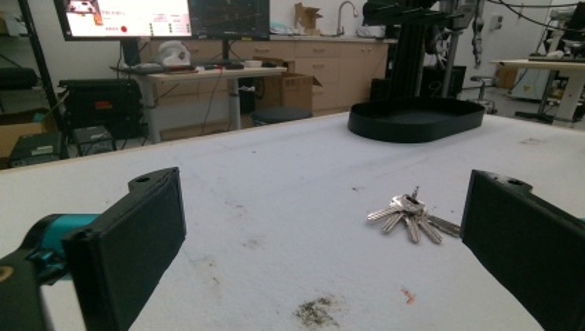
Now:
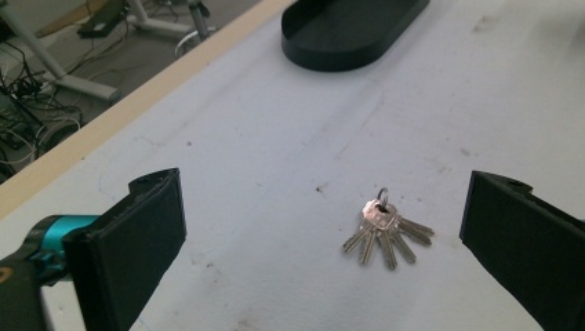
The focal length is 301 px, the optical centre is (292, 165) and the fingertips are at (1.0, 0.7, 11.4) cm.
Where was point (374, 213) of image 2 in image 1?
[404, 201]
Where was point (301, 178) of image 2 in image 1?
[341, 181]
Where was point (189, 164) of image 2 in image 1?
[248, 160]
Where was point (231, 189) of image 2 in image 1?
[277, 176]
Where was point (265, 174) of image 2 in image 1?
[310, 174]
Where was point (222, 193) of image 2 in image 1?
[269, 177]
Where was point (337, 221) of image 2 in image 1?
[366, 206]
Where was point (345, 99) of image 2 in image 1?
[393, 154]
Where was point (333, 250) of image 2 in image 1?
[357, 222]
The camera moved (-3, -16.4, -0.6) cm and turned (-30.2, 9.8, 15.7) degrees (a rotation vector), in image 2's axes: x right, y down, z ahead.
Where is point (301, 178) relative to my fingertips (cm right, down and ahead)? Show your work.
Same point in image 1: (341, 181)
Lens distortion: small
With the camera's turn undone = (341, 181) rotated by (30.2, -9.8, -15.7) degrees = (270, 5)
Parallax in y = 5 - 178 = -173 px
Pixels from centre = 5 - 165 = -160 px
Depth = (focal length · move down - pixels from centre · move ahead) / parallax = (301 · (-16.4) - (-160) · (-0.6)) / (-173) = (-4936.4 - 96) / (-173) = -5032.4 / (-173) = 29.1 cm
Right of the camera = (x - centre x) · depth / focal length = (301 - 292) · 29.1 / 301 = 0.9 cm
Down from the camera = (y - centre y) · depth / focal length = (178 - 165) · 29.1 / 301 = 1.3 cm
From the fingertips = (right, down, depth) - fingertips = (0.9, 1.3, 29.1) - (1.0, 0.7, 11.4) = (-0.1, 0.6, 17.7) cm
Between the fingers? no
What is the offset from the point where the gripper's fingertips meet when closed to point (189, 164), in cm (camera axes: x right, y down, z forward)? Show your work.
Same point in image 1: (248, 160)
Lens distortion: small
With the camera's turn undone = (248, 160) rotated by (30.2, -9.8, -15.7) degrees = (157, 5)
Parallax in y = 5 - 164 = -159 px
Pixels from centre = 5 - 165 = -160 px
Depth = (focal length · move down - pixels from centre · move ahead) / parallax = (301 · (-16.4) - (-160) · (-0.6)) / (-159) = (-4936.4 - 96) / (-159) = -5032.4 / (-159) = 31.7 cm
Right of the camera = (x - centre x) · depth / focal length = (189 - 292) · 31.7 / 301 = -10.8 cm
Down from the camera = (y - centre y) · depth / focal length = (164 - 165) · 31.7 / 301 = -0.1 cm
From the fingertips = (right, down, depth) - fingertips = (-10.8, -0.1, 31.7) - (1.0, 0.7, 11.4) = (-11.8, -0.8, 20.3) cm
Between the fingers? no
